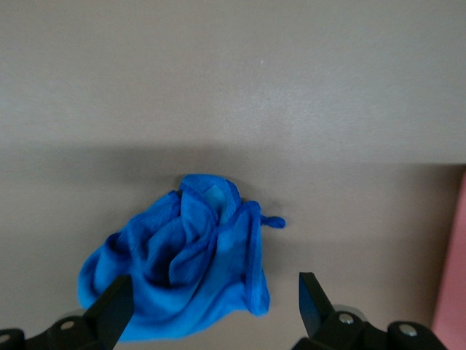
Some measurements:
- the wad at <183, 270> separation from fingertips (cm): 2.4
